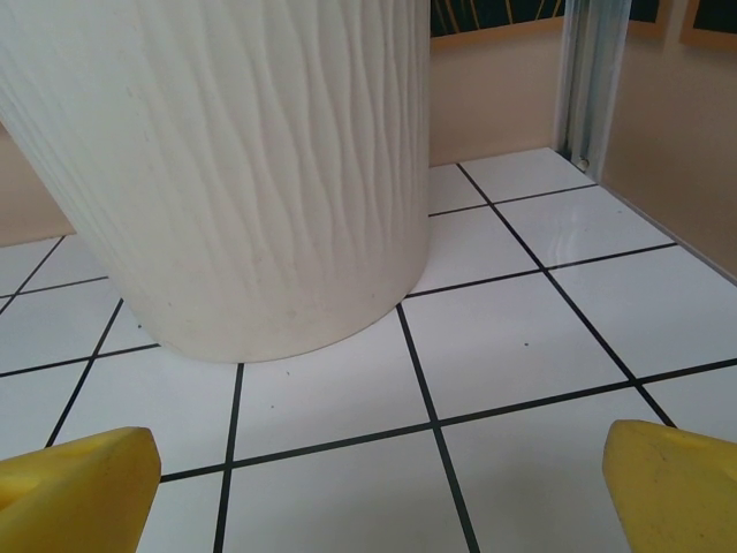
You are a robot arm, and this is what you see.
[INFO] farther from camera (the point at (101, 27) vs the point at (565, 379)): point at (565, 379)
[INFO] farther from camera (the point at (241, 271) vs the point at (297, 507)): point at (241, 271)
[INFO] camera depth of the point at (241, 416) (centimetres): 23.7
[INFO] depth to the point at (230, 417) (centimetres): 23.7
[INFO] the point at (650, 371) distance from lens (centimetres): 22.4
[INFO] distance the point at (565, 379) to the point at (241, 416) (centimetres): 16.7
